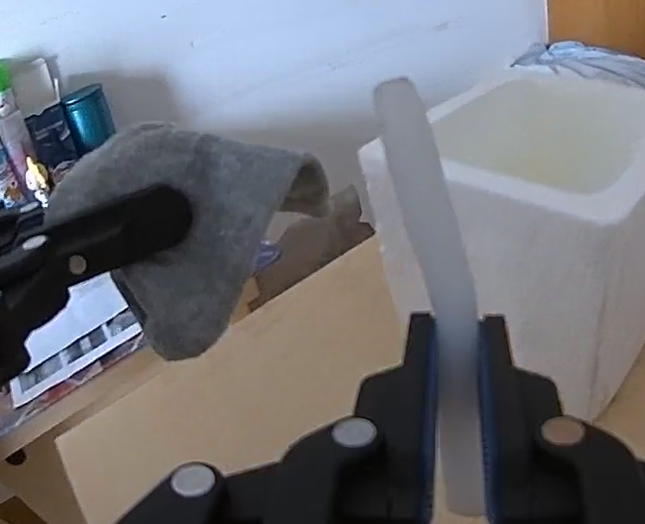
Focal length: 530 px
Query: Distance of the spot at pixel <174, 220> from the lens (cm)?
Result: About 15.2cm
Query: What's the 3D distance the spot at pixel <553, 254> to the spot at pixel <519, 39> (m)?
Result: About 1.556m
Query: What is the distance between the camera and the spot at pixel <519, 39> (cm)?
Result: About 152.3cm
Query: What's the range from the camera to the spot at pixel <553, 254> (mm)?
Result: About 241mm
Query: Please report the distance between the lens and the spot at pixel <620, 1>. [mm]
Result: About 1312mm
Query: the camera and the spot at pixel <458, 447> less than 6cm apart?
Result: No
